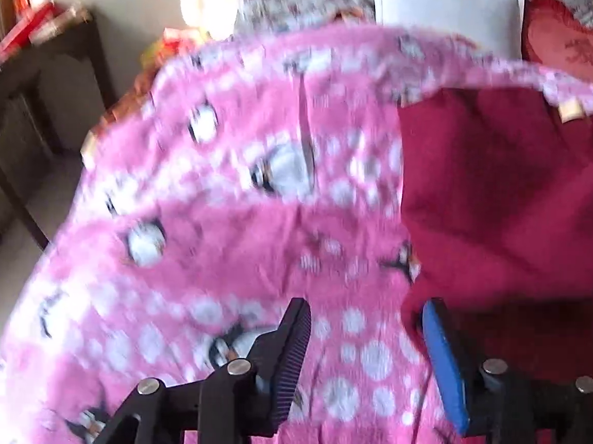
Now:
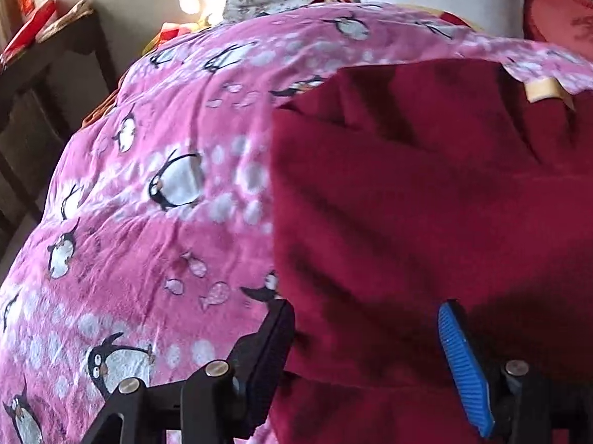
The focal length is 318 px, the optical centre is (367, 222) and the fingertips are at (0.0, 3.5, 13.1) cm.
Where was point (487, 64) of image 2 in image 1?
[533, 91]
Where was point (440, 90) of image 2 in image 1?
[511, 108]
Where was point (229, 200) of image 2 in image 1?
[348, 187]
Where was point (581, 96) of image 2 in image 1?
out of view
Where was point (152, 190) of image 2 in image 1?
[257, 177]
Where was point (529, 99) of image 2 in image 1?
[562, 119]
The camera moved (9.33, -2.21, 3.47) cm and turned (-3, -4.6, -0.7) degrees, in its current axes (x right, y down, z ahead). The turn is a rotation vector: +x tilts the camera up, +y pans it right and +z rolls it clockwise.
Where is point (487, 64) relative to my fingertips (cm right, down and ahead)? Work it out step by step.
Same point in image 1: (533, 91)
Lens distortion: too large to triangulate
Estimated depth ≈ 19.5 cm
Right of the camera ≈ 8.6 cm
Down from the camera ≈ -11.4 cm
From the fingertips = (right, down, depth) - fingertips = (8.6, -11.4, 19.5) - (0.0, 3.5, 13.1) = (8.6, -14.9, 6.4) cm
Between the fingers? no
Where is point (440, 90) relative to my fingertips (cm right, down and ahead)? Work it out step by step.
Same point in image 1: (511, 108)
Lens distortion: too large to triangulate
Estimated depth ≈ 18.2 cm
Right of the camera ≈ 4.5 cm
Down from the camera ≈ -8.2 cm
From the fingertips = (right, down, depth) - fingertips = (4.5, -8.2, 18.2) - (0.0, 3.5, 13.1) = (4.5, -11.7, 5.1) cm
Between the fingers? no
